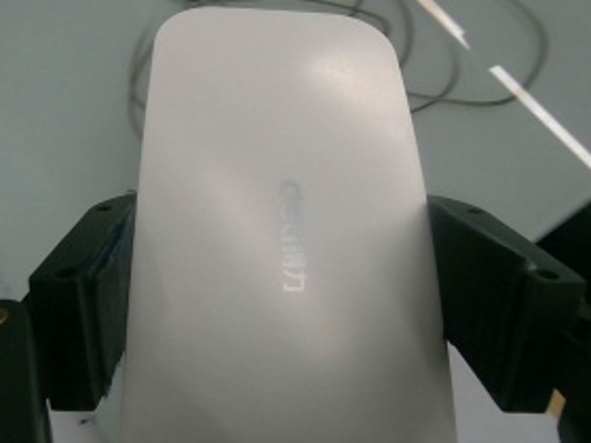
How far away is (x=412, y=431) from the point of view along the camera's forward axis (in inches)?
3.33

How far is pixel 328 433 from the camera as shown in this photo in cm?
8.2

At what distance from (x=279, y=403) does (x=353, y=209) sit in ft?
0.13

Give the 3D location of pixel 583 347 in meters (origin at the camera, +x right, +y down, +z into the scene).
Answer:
(0.040, 0.018, 0.070)

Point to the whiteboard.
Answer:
[530,53]

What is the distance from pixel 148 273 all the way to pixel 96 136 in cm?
10.7

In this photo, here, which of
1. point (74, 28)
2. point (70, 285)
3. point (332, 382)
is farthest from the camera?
point (74, 28)

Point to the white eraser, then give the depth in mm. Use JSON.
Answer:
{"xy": [283, 237], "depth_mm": 89}

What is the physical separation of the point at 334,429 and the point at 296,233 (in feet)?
0.12

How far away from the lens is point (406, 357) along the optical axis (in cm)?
8.8

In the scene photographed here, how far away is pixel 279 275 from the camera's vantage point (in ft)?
0.29

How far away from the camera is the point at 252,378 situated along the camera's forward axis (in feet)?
0.27

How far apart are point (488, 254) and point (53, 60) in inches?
6.82

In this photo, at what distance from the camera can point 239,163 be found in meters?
0.09

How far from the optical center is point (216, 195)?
0.295ft

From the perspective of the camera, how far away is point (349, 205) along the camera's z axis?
0.09m

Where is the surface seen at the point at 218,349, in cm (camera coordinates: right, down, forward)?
(-1.4, 2.3, 8.2)

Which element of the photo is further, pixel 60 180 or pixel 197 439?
pixel 60 180

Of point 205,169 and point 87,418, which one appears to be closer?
point 205,169
